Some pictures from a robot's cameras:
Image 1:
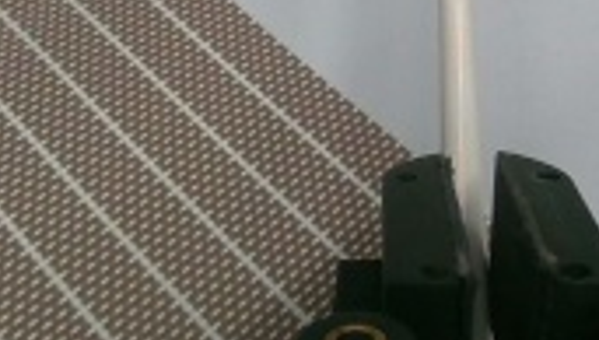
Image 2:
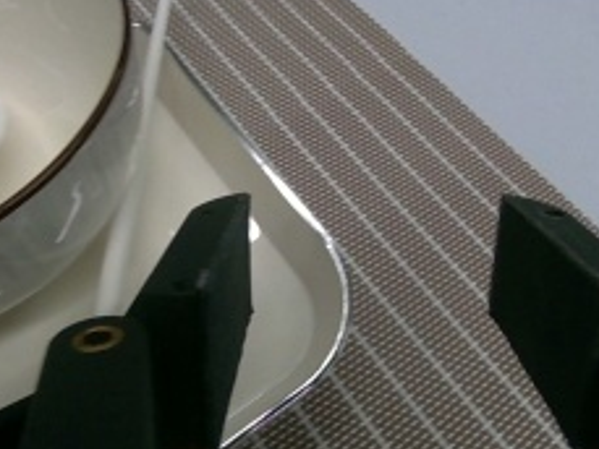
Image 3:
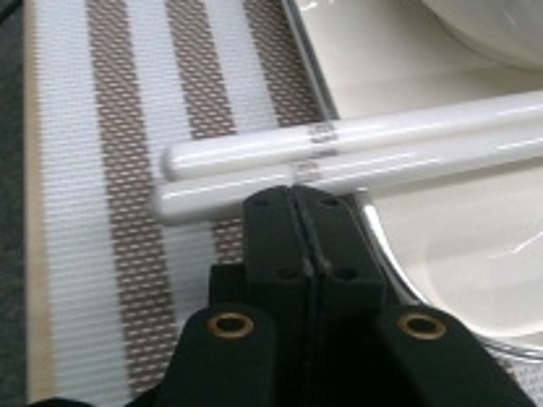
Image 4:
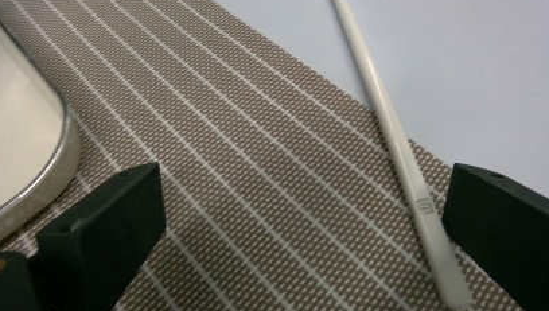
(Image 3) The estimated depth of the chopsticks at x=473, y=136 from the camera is 12.5 centimeters.
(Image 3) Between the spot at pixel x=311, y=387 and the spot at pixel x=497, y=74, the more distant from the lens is the spot at pixel x=497, y=74.
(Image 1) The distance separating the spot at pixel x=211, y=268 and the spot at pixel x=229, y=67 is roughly 4.5 centimeters.
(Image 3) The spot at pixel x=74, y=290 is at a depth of 12.2 centimeters.
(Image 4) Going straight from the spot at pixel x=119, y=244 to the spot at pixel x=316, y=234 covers 6.0 centimeters.
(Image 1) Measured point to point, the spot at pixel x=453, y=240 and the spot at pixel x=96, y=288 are 7.6 centimeters apart.
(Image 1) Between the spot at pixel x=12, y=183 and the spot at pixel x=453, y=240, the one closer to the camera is the spot at pixel x=453, y=240.
